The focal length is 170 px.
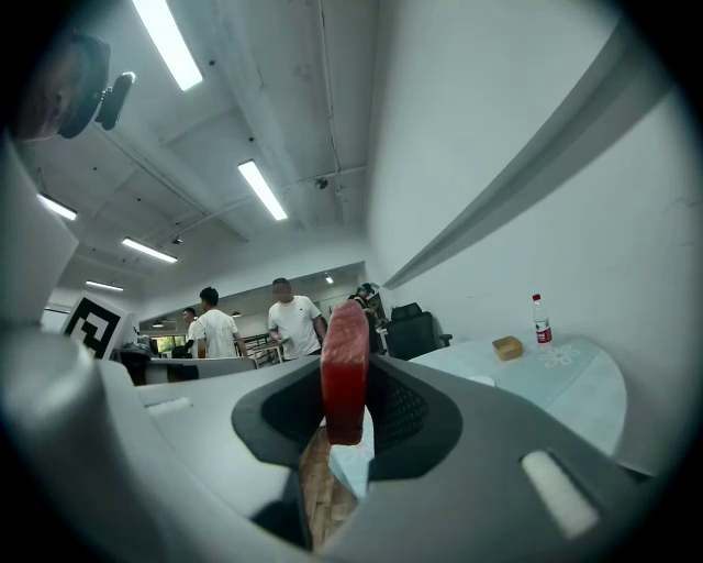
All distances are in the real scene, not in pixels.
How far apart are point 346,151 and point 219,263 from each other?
417.1 centimetres

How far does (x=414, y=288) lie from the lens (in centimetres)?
218.5

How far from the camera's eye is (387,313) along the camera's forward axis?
367.7cm

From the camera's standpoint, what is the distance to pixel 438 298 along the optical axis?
1.611m

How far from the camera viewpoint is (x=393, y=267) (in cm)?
234.6

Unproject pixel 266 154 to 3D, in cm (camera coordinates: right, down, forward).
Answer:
(-112.5, -162.4, 174.3)

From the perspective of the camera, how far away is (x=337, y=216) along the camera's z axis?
3694 millimetres

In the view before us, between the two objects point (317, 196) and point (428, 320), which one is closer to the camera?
point (428, 320)

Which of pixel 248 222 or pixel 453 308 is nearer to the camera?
pixel 453 308

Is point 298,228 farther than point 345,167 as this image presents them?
Yes

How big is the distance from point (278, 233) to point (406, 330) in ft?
11.988

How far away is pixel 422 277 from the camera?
6.194 ft

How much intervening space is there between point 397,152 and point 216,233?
4.546m

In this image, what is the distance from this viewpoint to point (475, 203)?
74.6 cm

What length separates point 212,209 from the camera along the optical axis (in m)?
2.551

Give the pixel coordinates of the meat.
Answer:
[344, 368]

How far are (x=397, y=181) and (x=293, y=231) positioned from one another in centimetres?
303.8

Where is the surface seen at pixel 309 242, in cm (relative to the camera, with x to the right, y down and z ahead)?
(-102.1, -84.9, 384.8)
